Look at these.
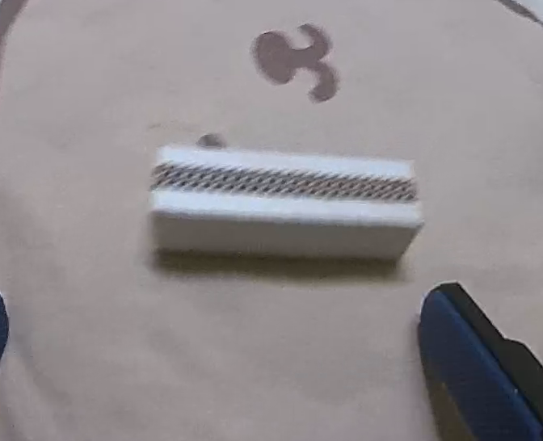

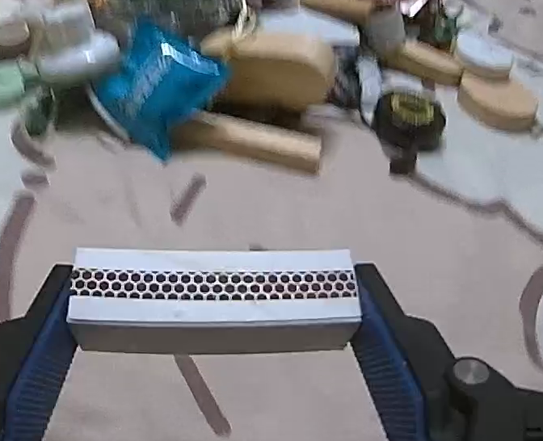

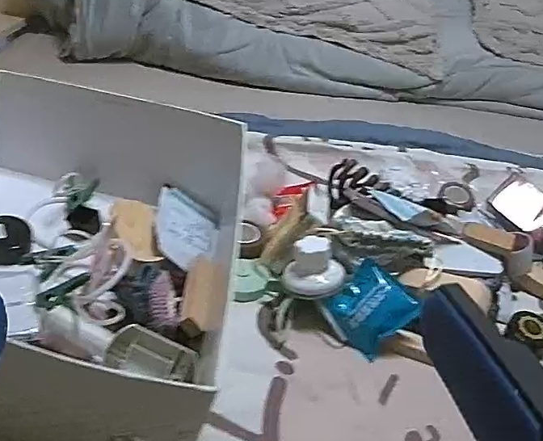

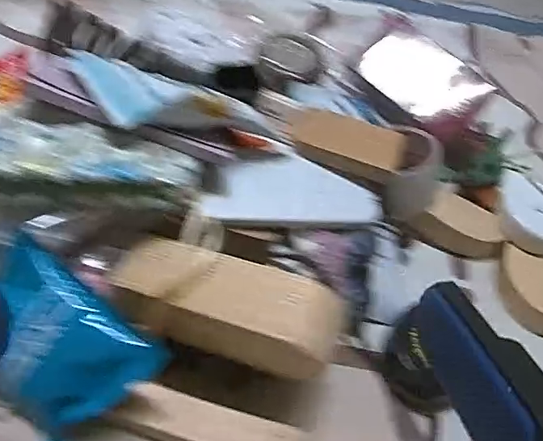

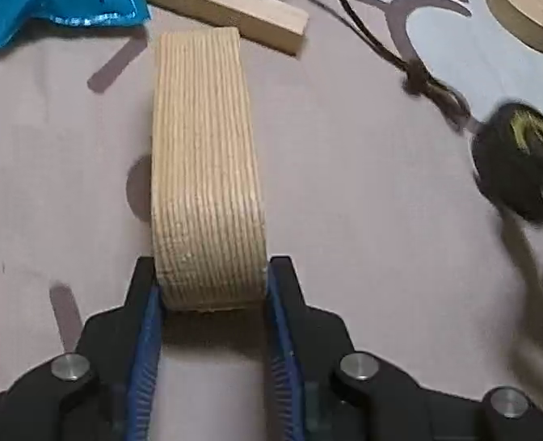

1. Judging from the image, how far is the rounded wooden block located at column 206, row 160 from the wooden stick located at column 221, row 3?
approximately 105mm
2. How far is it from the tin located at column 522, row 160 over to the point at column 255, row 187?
approximately 107mm
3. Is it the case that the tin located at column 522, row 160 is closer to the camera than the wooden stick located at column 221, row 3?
yes
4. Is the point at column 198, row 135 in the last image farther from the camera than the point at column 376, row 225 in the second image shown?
no
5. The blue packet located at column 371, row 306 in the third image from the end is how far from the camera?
approximately 391mm
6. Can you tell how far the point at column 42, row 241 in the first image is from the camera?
approximately 119mm
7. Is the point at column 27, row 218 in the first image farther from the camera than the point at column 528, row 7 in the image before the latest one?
no
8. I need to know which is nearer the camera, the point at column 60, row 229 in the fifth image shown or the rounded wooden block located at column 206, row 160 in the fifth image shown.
the rounded wooden block located at column 206, row 160 in the fifth image shown
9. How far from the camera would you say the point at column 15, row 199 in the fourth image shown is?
approximately 152mm
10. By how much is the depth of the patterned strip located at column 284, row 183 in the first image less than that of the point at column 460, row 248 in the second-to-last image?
150mm
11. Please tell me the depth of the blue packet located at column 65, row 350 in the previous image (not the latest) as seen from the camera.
approximately 147mm
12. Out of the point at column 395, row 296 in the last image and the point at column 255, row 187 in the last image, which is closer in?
the point at column 255, row 187 in the last image
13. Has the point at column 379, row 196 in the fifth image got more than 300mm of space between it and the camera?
no
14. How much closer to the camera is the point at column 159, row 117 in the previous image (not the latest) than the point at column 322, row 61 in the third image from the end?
695mm
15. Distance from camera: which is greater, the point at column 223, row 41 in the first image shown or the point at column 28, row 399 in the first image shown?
the point at column 223, row 41 in the first image shown
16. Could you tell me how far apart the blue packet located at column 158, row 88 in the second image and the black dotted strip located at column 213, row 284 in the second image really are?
approximately 180mm
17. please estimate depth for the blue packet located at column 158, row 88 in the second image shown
approximately 258mm
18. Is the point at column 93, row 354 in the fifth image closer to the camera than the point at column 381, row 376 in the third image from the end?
yes
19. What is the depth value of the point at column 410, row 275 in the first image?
approximately 131mm
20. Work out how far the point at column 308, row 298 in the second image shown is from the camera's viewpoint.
approximately 108mm
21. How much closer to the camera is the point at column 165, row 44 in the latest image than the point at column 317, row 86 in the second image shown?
138mm
